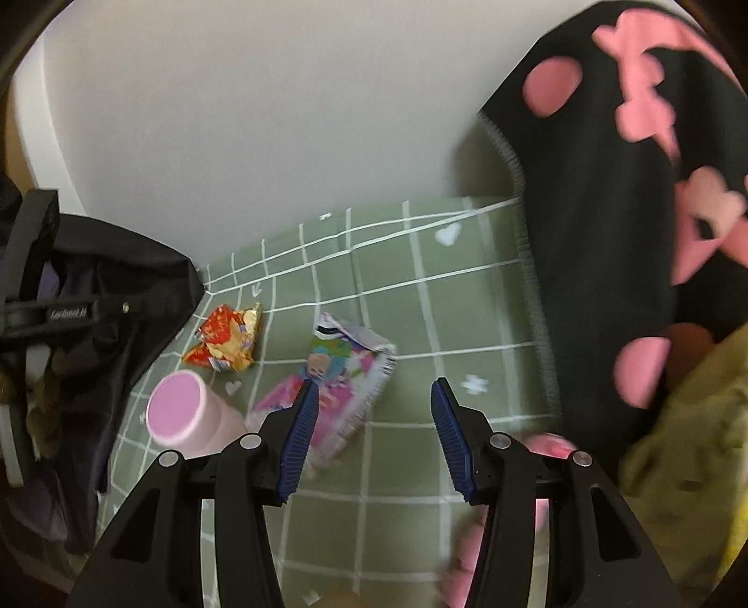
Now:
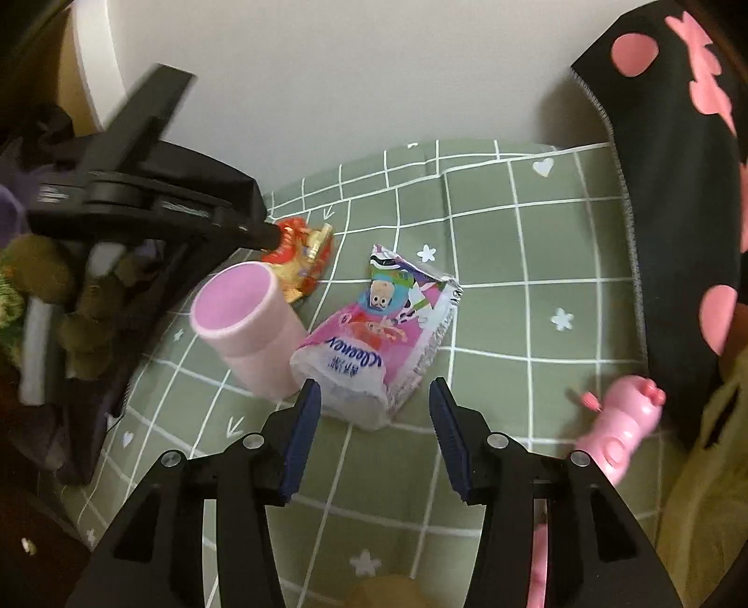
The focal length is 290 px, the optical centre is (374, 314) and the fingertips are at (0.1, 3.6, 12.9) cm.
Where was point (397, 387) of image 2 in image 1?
[324, 449]
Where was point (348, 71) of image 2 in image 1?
[258, 144]
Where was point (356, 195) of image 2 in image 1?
[279, 272]
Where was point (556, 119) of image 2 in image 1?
[469, 167]
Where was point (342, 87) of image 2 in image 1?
[255, 161]
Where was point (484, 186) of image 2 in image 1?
[390, 261]
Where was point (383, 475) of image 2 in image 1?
[320, 534]
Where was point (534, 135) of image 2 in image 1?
[447, 187]
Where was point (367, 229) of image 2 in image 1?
[291, 307]
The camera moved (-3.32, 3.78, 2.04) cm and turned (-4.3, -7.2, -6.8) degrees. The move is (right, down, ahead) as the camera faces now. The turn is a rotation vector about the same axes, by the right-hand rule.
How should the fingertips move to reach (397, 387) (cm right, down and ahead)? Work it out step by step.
In image 1: (324, 449)
Lens distortion: too large to triangulate
Estimated depth: about 14.3 cm
Right of the camera = (x - centre x) * depth / focal length = (397 - 374) * 14.3 / 290 = 1.1 cm
Down from the camera = (y - centre y) * depth / focal length = (387 - 314) * 14.3 / 290 = 3.6 cm
From the fingertips = (right, down, depth) - fingertips = (1.1, 3.6, 14.3) - (0.1, 3.6, 12.9) = (1.0, 0.0, 1.4) cm
If I closed now, would that point be between the fingertips? maybe
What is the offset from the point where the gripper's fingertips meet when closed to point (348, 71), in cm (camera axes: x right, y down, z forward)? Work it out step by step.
In image 1: (258, 144)
Lens distortion: too large to triangulate
Estimated depth: about 18.0 cm
Right of the camera: about -2.2 cm
Down from the camera: about -20.6 cm
From the fingertips = (right, down, depth) - fingertips = (-2.2, -20.6, 18.0) - (0.1, 3.6, 12.9) = (-2.3, -24.2, 5.1) cm
If I closed now, would that point be between the fingertips? no
